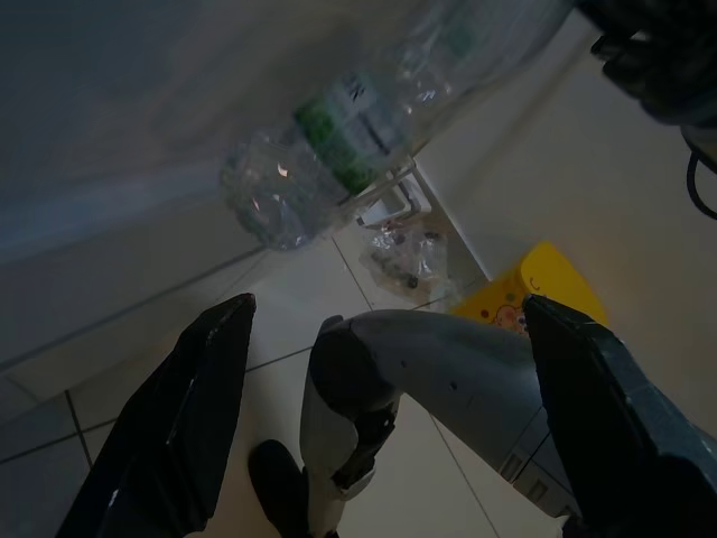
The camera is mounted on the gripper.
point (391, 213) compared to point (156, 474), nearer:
Point (156, 474).
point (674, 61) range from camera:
8.5 inches.
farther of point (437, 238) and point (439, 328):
Point (437, 238).
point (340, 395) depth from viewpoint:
15.2 inches.
